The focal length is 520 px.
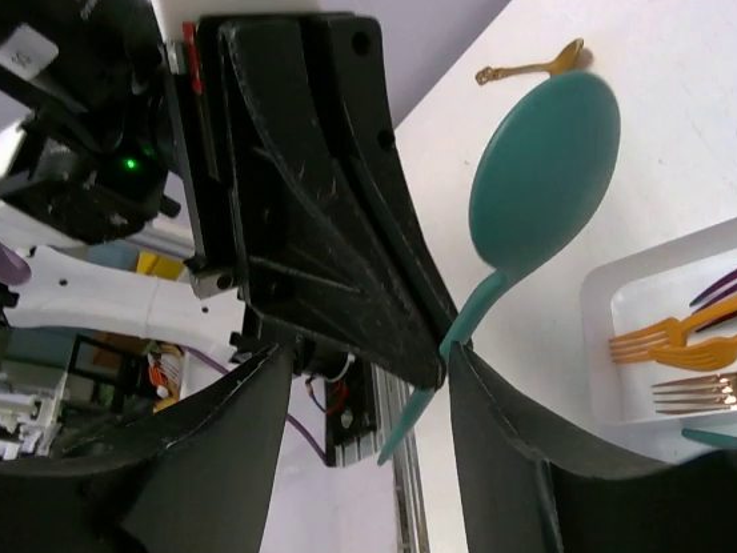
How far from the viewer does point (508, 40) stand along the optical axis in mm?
555

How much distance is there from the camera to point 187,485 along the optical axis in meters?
0.075

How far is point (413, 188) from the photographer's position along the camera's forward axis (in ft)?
2.051

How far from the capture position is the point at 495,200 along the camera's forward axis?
10.5cm

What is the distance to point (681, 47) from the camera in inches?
14.81

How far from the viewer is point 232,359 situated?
523 mm

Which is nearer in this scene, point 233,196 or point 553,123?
point 553,123

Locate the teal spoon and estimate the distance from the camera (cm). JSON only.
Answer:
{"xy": [547, 167], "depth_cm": 10.4}

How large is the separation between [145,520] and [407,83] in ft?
2.246

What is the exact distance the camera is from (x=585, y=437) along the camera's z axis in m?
0.080

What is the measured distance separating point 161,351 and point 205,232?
2.790 feet

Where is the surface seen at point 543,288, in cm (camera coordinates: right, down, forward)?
(14.2, 1.0, 41.7)

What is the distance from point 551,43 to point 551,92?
0.463 m

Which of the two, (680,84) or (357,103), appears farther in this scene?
(680,84)

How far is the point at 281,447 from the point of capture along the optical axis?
69.5 centimetres

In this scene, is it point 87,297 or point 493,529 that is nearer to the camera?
point 493,529

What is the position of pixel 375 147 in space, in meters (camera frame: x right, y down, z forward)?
(0.002, -0.043, 0.177)

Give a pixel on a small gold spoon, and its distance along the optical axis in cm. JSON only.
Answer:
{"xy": [533, 65], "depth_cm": 49.9}

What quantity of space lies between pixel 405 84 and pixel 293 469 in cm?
51.4
